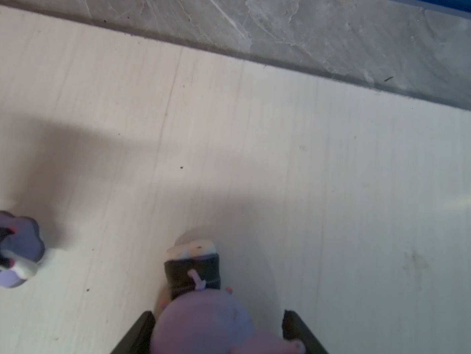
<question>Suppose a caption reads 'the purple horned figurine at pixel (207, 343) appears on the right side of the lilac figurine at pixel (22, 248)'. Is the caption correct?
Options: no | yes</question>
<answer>yes</answer>
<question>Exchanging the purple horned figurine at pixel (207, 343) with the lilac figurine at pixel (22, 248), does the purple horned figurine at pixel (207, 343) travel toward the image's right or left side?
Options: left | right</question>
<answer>left</answer>
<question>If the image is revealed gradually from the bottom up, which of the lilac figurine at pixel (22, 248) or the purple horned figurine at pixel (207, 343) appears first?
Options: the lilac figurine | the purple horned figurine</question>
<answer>the purple horned figurine</answer>
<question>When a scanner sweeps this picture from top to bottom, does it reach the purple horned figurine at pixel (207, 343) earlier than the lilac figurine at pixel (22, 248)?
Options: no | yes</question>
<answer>no</answer>
